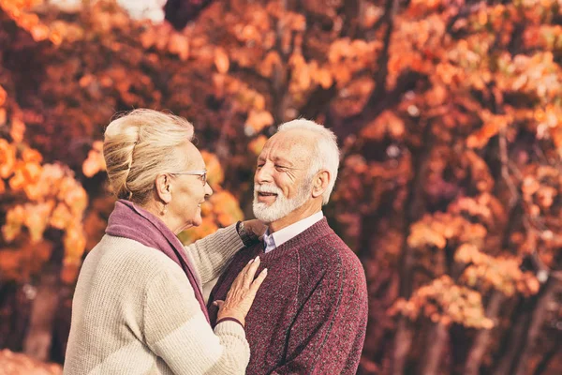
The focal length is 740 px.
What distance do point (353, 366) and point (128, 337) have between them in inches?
32.9

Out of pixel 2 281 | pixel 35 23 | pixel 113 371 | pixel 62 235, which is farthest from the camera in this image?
pixel 2 281

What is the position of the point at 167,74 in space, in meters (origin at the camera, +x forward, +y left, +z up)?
(10.80, 1.66, 1.64)

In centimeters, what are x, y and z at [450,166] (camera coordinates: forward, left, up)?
(1362, -310, 39)

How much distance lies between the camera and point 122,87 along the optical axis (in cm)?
1052

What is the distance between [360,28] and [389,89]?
81 cm

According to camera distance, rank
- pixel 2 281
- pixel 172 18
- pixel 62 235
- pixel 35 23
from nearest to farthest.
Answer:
pixel 35 23, pixel 172 18, pixel 62 235, pixel 2 281

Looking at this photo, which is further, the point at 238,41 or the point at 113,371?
the point at 238,41

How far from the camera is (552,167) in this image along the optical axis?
10320 millimetres

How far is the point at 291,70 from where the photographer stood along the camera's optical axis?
866cm

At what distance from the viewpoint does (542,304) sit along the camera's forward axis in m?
11.1

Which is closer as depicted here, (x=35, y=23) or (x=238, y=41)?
(x=35, y=23)

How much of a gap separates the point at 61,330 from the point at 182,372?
1315 cm

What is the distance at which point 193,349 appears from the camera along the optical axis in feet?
8.02

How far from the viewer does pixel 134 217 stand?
8.59 feet

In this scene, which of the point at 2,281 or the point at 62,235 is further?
the point at 2,281

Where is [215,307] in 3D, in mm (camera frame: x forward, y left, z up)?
(2910, 255, -468)

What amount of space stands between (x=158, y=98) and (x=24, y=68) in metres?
2.64

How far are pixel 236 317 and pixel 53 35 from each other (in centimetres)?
523

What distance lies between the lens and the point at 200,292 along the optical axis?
2.79 m

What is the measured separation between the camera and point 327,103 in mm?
8500

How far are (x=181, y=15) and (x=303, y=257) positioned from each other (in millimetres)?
7721

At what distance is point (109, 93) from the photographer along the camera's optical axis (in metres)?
11.3
